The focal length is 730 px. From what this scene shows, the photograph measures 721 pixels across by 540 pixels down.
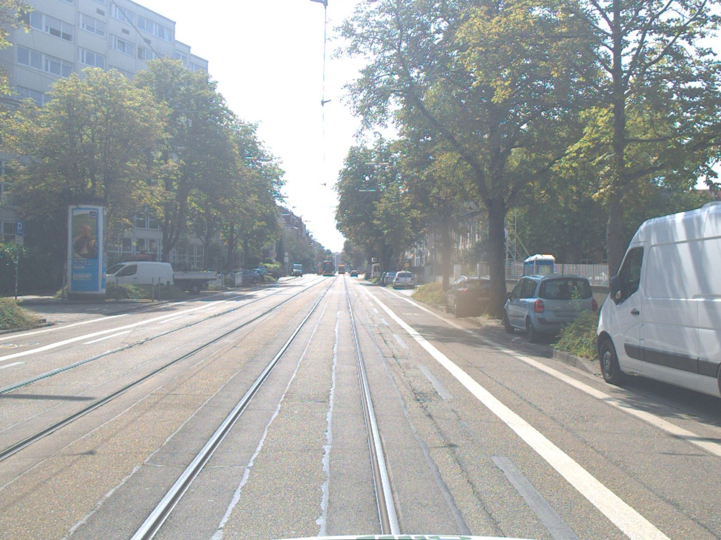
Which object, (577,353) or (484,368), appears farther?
(577,353)

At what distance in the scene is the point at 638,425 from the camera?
7823mm

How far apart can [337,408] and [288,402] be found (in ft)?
2.75

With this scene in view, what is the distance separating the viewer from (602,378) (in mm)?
11859

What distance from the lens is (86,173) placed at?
34.7 m

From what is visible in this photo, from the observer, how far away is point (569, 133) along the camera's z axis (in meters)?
22.0

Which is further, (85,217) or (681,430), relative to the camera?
(85,217)

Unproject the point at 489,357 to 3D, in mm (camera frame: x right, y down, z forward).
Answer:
(2431, 1584, 13680)

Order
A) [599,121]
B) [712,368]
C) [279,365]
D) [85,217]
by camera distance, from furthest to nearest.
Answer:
[85,217] > [599,121] > [279,365] > [712,368]

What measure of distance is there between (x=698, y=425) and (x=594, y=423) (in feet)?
4.18

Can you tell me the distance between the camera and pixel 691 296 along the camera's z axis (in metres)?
8.75

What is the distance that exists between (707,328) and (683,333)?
553 mm

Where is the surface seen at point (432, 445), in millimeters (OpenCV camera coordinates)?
(656, 1518, 6602)

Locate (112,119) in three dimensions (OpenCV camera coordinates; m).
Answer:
(-11.03, -6.40, 32.60)

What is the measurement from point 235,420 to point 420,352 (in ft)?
23.2

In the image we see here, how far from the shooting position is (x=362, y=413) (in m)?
7.93

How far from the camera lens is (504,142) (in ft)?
73.3

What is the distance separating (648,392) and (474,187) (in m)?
18.7

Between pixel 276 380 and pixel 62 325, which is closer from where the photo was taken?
pixel 276 380

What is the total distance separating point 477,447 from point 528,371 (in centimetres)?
586

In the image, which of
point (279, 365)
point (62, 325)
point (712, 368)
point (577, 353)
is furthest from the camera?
point (62, 325)

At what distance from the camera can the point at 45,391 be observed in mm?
9113

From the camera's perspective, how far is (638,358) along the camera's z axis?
33.9 feet
